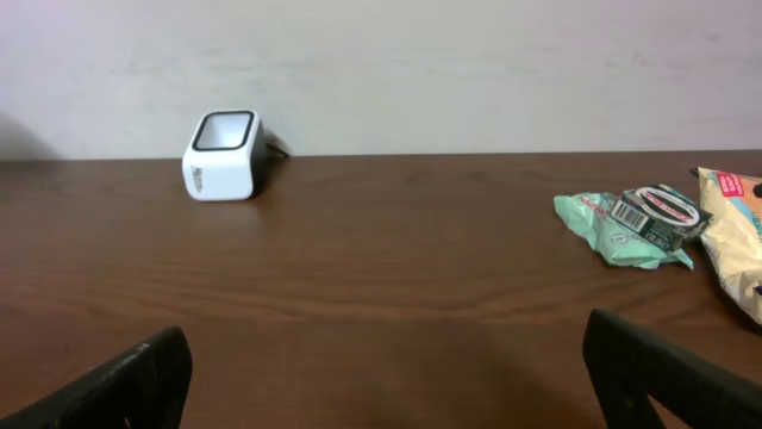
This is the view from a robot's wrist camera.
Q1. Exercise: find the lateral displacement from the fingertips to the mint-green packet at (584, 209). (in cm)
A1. 21.4 centimetres to the right

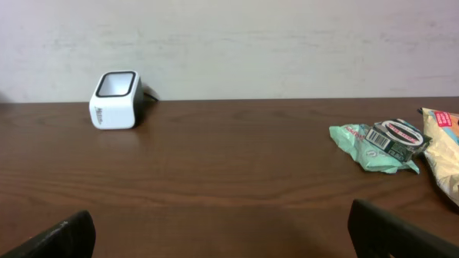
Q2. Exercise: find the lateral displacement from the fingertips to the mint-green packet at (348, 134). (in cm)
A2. 21.4 centimetres to the right

